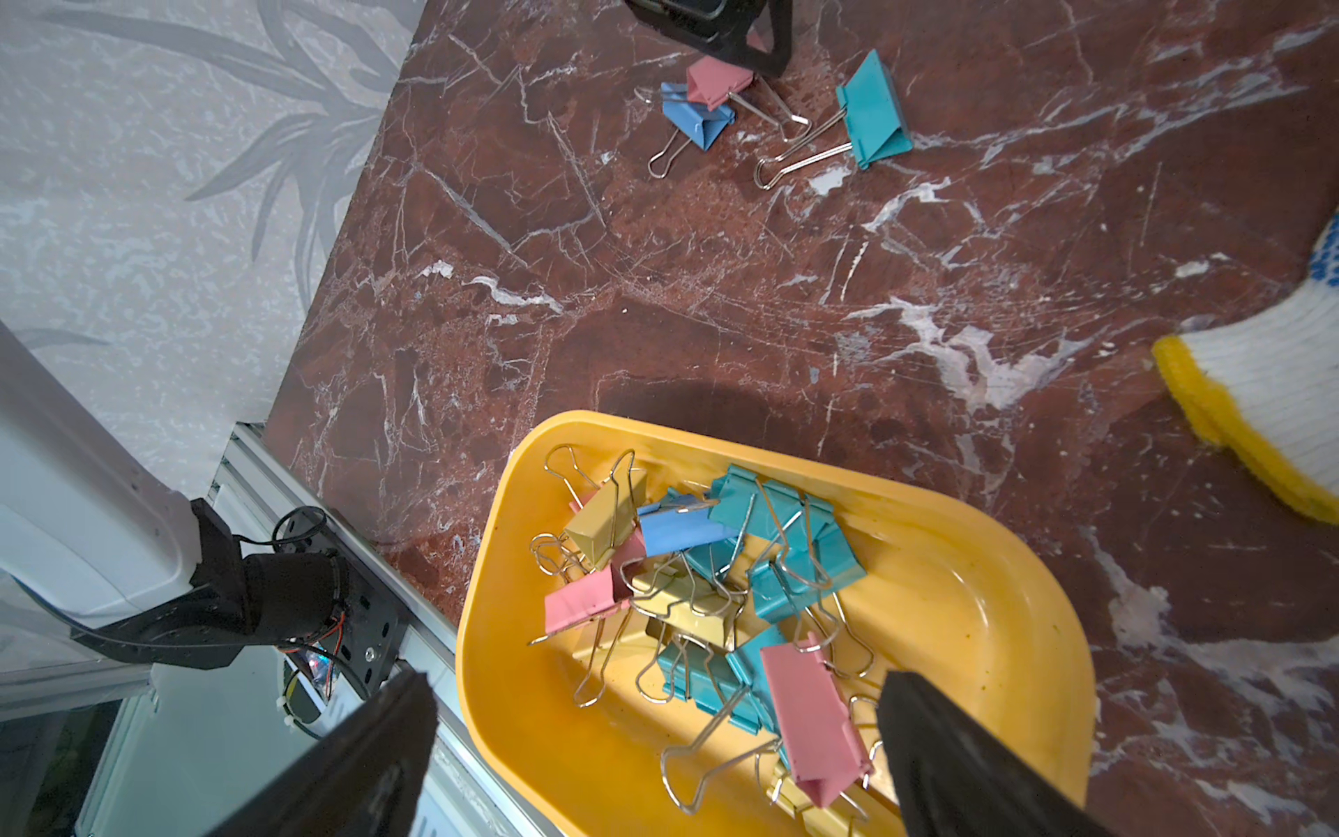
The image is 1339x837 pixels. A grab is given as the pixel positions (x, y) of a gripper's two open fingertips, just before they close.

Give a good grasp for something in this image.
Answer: [[805, 91], [949, 138]]

